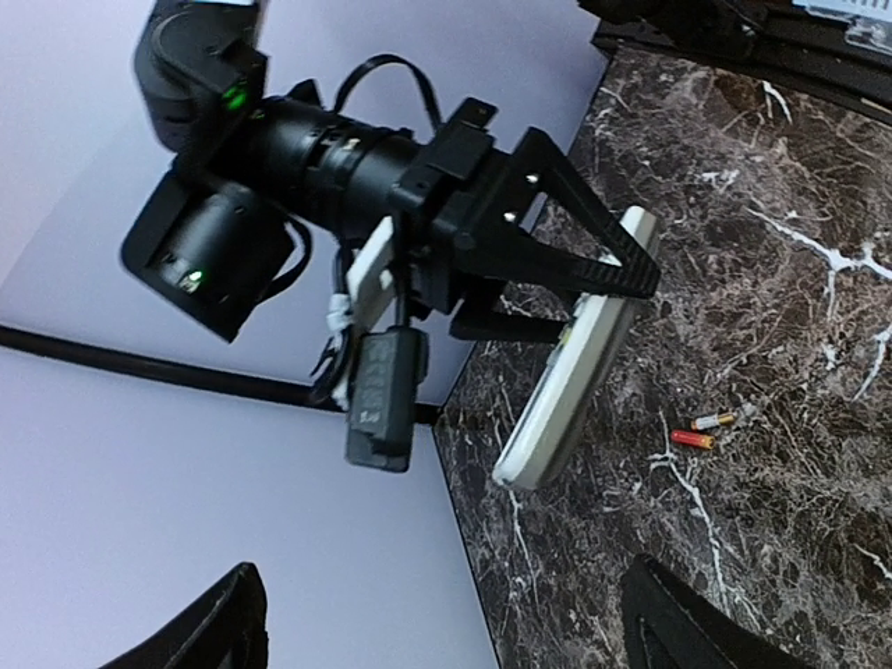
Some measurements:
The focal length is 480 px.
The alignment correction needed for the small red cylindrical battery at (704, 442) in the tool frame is 215 millimetres to the right and 129 millimetres down.
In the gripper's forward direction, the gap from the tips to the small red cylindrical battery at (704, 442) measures 213 millimetres.
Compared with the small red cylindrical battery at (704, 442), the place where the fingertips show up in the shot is lower.
